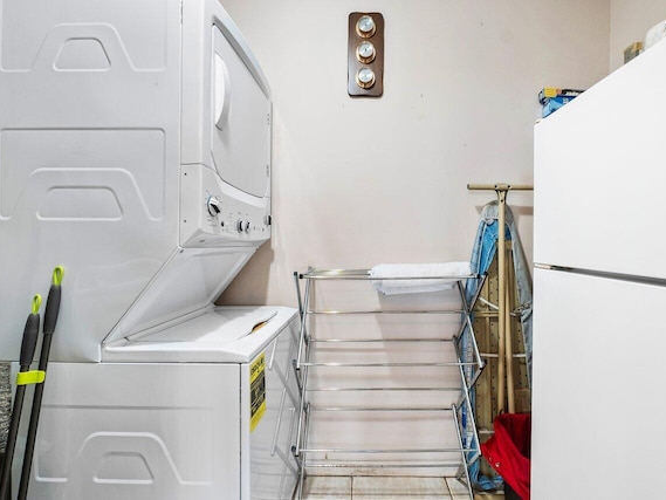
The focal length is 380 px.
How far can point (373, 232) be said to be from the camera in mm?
1713

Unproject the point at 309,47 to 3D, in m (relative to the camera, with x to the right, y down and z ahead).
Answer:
(-0.10, -0.90, 1.70)

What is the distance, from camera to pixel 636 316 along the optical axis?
2.36 feet

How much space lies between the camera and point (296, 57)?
1.71 metres

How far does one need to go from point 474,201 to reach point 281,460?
129 cm

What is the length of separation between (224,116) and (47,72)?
17.0 inches

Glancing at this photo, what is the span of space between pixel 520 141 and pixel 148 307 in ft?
5.27

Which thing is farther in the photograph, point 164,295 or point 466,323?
point 466,323

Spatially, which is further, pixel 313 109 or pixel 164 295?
pixel 313 109

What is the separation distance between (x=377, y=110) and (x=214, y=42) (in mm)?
835

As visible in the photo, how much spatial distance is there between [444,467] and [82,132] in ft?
6.01

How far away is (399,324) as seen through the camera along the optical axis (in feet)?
5.65

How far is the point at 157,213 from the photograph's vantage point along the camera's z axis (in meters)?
0.96

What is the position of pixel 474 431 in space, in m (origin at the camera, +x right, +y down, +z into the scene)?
(0.55, 0.70, 1.47)

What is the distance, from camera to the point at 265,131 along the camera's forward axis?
1.57m

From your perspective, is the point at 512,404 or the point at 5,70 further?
the point at 512,404

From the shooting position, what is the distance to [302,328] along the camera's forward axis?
160 cm

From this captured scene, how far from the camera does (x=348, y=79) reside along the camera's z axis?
1.69 m

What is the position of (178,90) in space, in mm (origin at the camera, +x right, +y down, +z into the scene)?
(-377, -390, 953)

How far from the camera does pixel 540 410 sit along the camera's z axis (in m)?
1.07

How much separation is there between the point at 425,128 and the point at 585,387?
1204 millimetres
